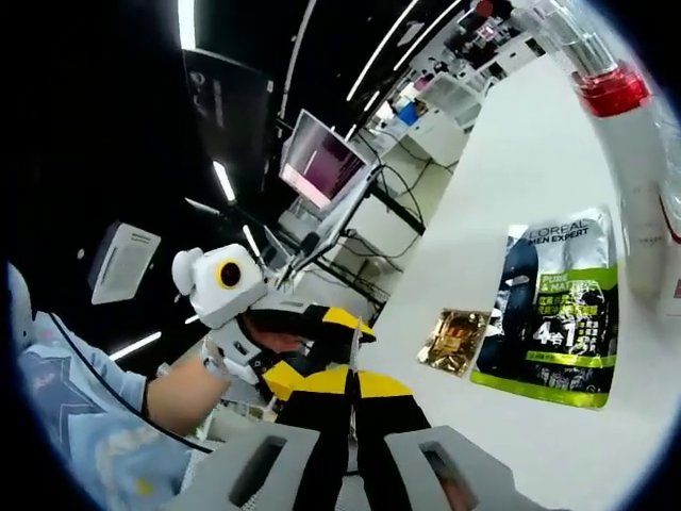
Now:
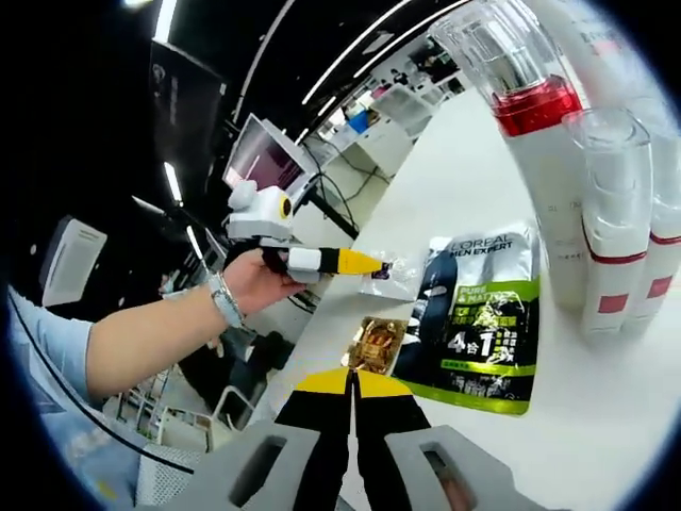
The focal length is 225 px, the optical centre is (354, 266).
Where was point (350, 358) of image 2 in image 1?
[429, 351]
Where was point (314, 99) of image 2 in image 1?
[358, 95]
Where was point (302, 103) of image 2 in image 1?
[347, 100]
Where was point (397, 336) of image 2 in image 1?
[479, 328]
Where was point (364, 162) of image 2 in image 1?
[420, 152]
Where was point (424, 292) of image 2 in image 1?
[505, 281]
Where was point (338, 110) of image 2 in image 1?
[384, 103]
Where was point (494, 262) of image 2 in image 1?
[572, 249]
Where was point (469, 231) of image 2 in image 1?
[544, 218]
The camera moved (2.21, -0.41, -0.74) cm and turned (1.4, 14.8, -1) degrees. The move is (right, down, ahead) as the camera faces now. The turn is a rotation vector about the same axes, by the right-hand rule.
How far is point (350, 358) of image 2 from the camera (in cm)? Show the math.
Same point in image 1: (429, 351)
Lens distortion: too large to triangulate
Estimated depth ~ 22.6 cm
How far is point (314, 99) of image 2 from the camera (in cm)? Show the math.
Same point in image 1: (358, 95)
Lens distortion: too large to triangulate
Estimated depth ~ 386.2 cm
